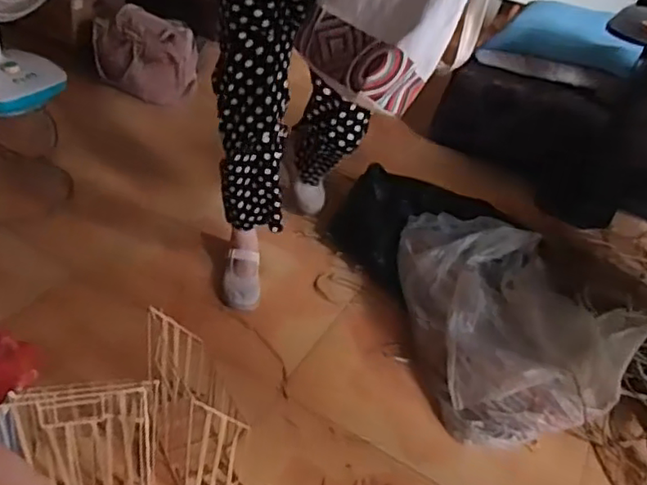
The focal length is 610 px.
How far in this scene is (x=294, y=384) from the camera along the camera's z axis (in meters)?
1.328

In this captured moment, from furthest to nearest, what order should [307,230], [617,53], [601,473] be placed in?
[617,53] → [307,230] → [601,473]

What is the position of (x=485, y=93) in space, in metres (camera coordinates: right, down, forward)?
(0.507, -0.474, 2.001)

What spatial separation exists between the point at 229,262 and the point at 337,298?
0.946 ft

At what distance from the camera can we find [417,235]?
65.93 inches

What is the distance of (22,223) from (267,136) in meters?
0.794

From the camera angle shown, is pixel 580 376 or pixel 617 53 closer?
pixel 580 376

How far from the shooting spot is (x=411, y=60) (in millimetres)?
896

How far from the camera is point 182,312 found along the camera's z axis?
4.711 feet

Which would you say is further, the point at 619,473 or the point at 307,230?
the point at 307,230

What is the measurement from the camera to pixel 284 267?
1.586m

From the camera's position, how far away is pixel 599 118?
191.4cm

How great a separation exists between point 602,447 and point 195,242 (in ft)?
3.374

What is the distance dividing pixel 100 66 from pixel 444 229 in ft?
4.254

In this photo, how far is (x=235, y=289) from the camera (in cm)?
145.6

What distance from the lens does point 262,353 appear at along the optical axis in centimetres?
141.1

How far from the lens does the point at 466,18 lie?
3.506 feet

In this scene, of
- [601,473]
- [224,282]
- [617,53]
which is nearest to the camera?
[601,473]

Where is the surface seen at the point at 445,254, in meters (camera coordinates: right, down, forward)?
(0.300, 0.031, 1.578)

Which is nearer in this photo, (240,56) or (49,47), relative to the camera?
(240,56)

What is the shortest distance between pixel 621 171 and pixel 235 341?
1.329 meters

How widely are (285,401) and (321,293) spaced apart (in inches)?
14.06

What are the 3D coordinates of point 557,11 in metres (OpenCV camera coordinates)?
(0.809, -0.811, 2.225)
